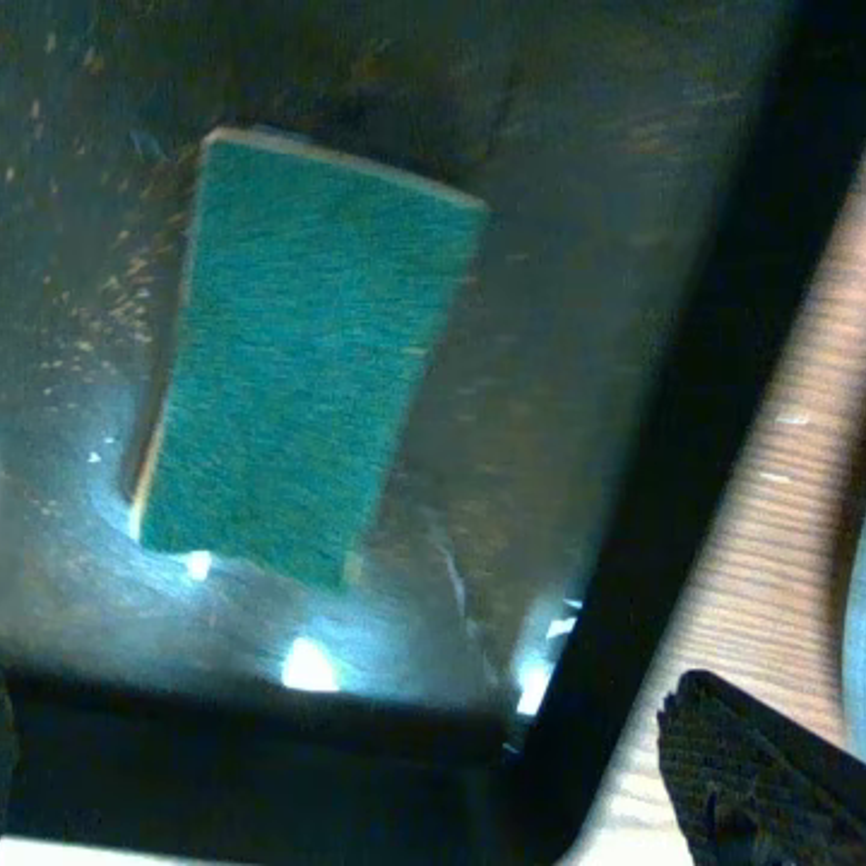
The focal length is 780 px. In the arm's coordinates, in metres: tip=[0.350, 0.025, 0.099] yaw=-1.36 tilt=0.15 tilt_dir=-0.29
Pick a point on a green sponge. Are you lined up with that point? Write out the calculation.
Green sponge: pixel (301, 357)
Where the gripper would land: (307, 478)
Offset right in the image ~ 0.000 m
Offset up in the image ~ 0.027 m
Image right, in the arm's axes = (cos(yaw), sin(yaw)) = (cos(-1.36), sin(-1.36)) = (0.209, -0.978)
Image up, in the arm's axes = (-sin(yaw), cos(yaw)) = (0.978, 0.209)
Move = offset right * image right + offset up * image up = 0.000 * (0.209, -0.978) + 0.027 * (0.978, 0.209) = (0.026, 0.006) m
Goal = tip + move = (0.350, 0.025) + (0.026, 0.006) = (0.376, 0.031) m
Length of the move = sqrt(0.026**2 + 0.006**2) = 0.027 m
Lined up (within 0.02 m)? 0.027 >= 0.02, so no
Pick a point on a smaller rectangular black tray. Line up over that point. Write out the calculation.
Smaller rectangular black tray: pixel (694, 362)
Where the gripper would land: (307, 478)
Offset right in the image ~ 0.092 m
Offset up in the image ~ 0.021 m
Image right, in the arm's axes = (cos(yaw), sin(yaw)) = (cos(-1.36), sin(-1.36)) = (0.209, -0.978)
Image up, in the arm's axes = (-sin(yaw), cos(yaw)) = (0.978, 0.209)
Move = offset right * image right + offset up * image up = 0.092 * (0.209, -0.978) + 0.021 * (0.978, 0.209) = (0.040, -0.086) m
Goal = tip + move = (0.350, 0.025) + (0.040, -0.086) = (0.390, -0.061) m
Length of the move = sqrt(0.040**2 + (-0.086)**2) = 0.095 m
Lined up before moving (within 0.02 m)? 0.095 >= 0.02, so no
